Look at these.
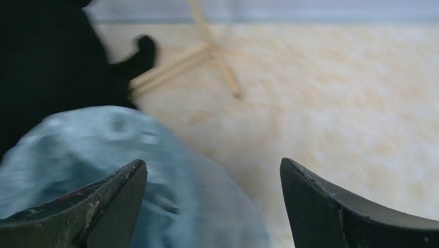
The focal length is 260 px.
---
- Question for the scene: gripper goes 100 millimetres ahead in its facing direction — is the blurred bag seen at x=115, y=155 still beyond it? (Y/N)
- N
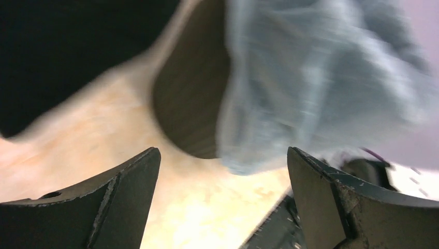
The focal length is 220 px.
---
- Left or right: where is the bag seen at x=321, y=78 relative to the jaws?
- Should be right.
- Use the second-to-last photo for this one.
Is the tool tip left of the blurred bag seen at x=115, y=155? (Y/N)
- N
